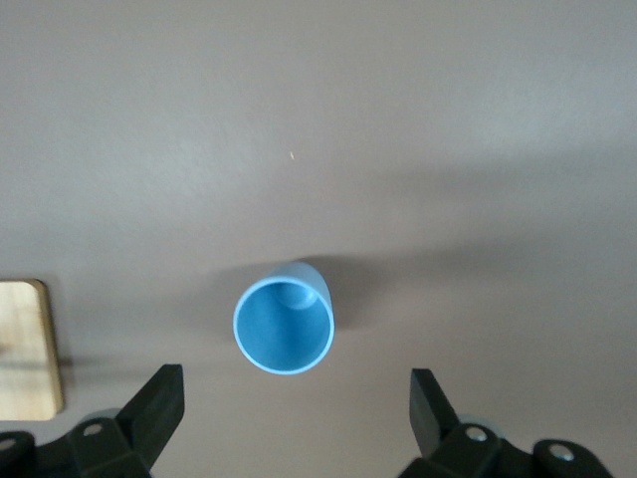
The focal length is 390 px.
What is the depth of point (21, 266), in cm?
40.6
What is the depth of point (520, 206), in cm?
37.8
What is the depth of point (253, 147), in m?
0.38
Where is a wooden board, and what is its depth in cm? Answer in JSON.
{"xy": [25, 349], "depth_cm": 41.3}
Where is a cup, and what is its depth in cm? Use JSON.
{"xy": [284, 320], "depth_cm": 38.3}
